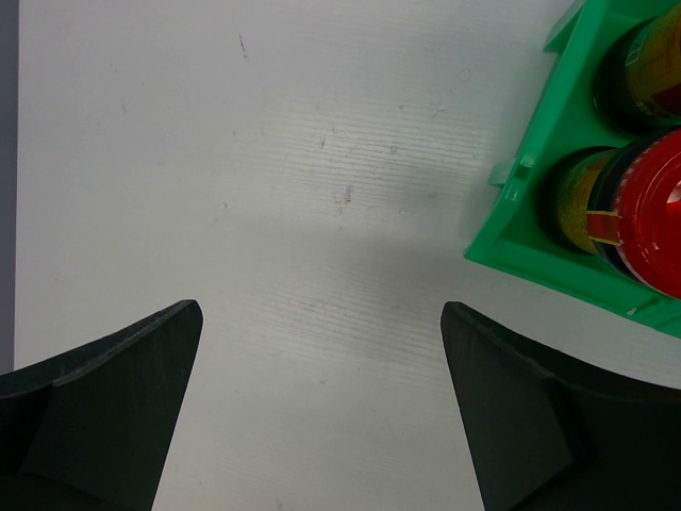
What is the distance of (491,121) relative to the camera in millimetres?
276

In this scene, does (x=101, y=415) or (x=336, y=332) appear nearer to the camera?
(x=101, y=415)

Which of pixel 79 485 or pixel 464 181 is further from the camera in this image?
pixel 464 181

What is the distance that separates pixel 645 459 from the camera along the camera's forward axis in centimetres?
5.6

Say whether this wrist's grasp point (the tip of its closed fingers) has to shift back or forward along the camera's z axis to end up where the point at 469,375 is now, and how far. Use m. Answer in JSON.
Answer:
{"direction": "back", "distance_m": 0.028}

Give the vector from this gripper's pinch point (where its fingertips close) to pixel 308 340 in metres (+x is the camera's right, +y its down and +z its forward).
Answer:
(-0.016, 0.044, 0.177)

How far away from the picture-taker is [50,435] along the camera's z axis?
0.07 m

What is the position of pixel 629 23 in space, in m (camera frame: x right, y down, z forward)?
(0.176, -0.143, 0.246)

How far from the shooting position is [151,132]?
0.32 metres

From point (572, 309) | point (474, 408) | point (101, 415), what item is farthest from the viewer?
point (572, 309)

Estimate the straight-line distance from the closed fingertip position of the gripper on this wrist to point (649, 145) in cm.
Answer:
13.4

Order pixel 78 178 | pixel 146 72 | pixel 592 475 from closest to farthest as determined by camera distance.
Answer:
pixel 592 475 → pixel 146 72 → pixel 78 178

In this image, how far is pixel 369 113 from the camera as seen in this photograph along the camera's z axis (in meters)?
0.29

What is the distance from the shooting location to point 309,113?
0.978ft

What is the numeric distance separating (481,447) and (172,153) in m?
0.30

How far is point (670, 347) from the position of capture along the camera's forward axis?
0.28m

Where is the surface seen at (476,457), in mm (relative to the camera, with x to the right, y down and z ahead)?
(39, 55, 116)

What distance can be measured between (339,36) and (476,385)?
0.26m

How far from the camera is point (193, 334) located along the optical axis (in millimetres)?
143

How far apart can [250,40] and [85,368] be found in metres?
0.28

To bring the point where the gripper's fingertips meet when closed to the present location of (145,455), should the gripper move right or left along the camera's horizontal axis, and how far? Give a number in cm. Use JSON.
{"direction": "left", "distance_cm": 4.4}

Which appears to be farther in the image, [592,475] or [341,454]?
[341,454]

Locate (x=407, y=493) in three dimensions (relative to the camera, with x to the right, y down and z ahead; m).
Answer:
(0.057, 0.186, 0.332)

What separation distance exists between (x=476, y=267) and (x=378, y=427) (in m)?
0.15

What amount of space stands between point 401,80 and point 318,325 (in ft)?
0.61

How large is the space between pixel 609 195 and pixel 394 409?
0.735ft

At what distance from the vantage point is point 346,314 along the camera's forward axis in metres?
0.32
